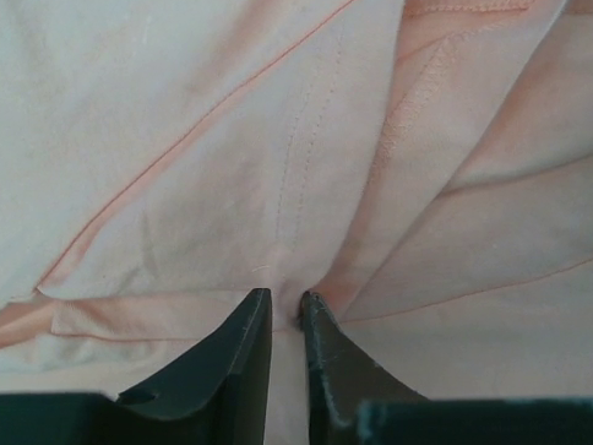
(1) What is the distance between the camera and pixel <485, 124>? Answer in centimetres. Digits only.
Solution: 13.6
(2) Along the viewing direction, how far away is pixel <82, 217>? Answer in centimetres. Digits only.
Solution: 16.2
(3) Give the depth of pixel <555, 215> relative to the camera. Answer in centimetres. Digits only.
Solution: 15.9
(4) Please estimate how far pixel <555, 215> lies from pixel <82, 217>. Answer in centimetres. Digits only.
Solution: 16.0
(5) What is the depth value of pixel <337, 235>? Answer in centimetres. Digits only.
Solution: 14.6
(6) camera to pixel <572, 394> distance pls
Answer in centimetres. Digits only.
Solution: 15.9
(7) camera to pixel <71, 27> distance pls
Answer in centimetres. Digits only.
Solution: 16.6
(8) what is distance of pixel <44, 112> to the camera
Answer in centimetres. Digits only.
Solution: 16.6
